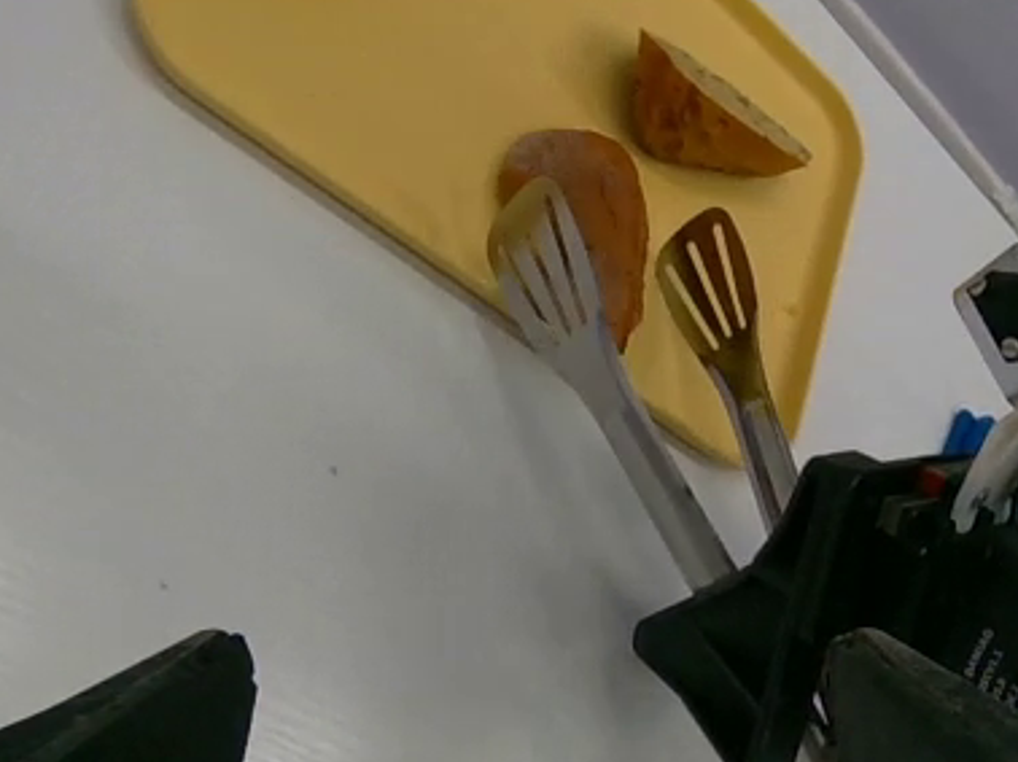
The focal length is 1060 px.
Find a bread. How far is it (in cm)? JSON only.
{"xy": [593, 170], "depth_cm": 39.3}
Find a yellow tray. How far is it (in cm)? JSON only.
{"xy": [391, 74], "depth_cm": 37.6}
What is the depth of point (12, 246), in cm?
29.2
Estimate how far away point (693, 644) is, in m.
0.337
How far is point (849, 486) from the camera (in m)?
0.270
